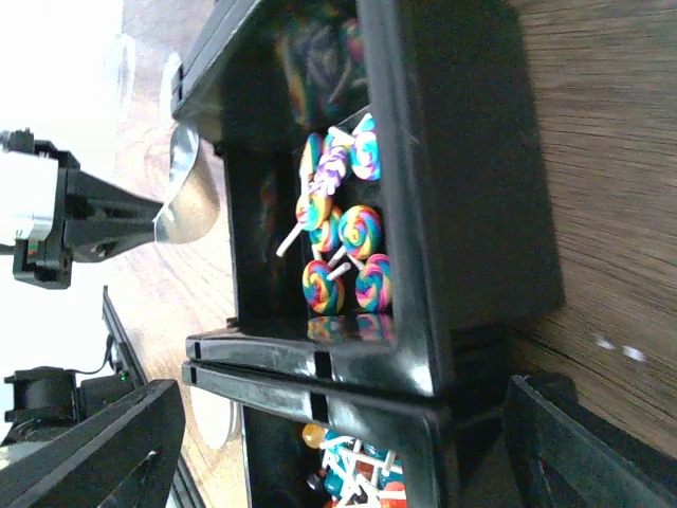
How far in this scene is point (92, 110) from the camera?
721mm

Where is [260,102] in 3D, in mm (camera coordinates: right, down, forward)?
(-34, -69, 187)

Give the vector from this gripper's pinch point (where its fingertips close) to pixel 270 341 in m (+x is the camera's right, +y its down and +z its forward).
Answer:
(-0.023, -0.006, 0.040)

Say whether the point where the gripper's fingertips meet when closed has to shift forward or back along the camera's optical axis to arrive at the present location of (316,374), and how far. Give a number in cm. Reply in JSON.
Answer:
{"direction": "forward", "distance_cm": 1.9}

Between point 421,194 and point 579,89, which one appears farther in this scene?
point 579,89

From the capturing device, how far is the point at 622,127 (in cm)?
11.8

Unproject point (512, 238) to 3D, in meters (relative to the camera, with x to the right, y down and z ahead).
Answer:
(0.049, -0.004, 0.115)

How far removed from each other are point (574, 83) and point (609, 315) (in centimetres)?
7.3

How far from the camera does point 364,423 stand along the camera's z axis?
0.10m

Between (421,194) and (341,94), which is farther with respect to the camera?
(341,94)

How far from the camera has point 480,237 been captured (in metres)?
0.10

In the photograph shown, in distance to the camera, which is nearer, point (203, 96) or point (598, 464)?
point (598, 464)

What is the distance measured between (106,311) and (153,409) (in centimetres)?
82.6

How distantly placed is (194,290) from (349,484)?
274 millimetres

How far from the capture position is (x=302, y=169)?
21.5 centimetres

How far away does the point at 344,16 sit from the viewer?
134 mm

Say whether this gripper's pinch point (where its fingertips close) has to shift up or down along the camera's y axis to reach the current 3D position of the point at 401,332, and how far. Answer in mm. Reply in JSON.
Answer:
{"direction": "up", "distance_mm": 17}

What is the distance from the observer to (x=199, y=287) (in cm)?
39.1

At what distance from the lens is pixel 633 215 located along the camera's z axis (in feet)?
0.38

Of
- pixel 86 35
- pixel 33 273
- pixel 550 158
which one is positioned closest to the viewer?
pixel 550 158

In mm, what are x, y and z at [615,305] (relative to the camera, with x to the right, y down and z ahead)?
(82, 15, 121)

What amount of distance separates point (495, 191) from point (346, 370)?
6.3 centimetres

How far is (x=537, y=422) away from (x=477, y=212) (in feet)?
0.17

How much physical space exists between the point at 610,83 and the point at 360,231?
10.2cm

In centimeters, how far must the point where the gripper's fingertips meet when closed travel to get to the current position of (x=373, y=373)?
1.0

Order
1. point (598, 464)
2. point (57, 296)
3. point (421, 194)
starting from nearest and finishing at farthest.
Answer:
point (598, 464) → point (421, 194) → point (57, 296)

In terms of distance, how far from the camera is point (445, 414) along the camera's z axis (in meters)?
0.08
